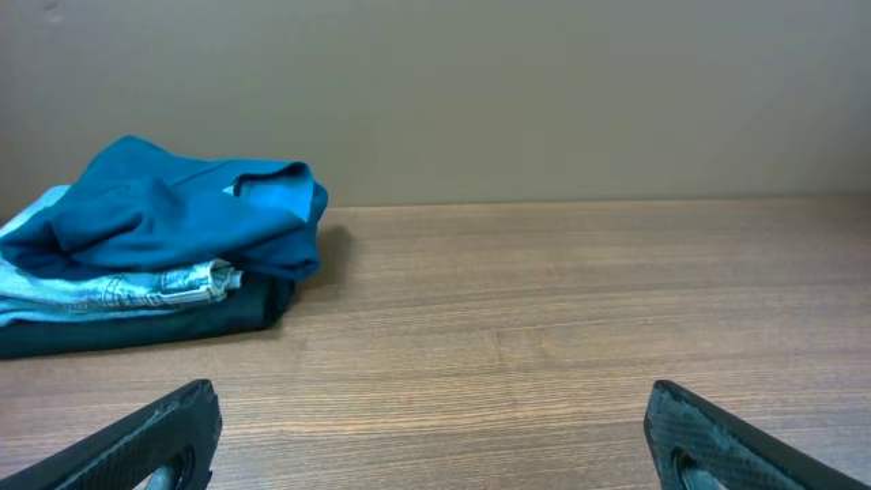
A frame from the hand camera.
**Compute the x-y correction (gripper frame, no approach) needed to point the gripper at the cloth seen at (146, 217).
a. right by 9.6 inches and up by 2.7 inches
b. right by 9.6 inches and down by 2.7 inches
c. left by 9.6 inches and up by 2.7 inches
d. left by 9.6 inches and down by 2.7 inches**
d

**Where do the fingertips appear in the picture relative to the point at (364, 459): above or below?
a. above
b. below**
a

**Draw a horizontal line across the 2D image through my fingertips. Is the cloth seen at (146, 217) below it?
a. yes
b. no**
b

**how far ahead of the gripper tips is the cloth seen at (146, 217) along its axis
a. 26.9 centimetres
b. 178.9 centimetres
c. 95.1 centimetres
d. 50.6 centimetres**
a

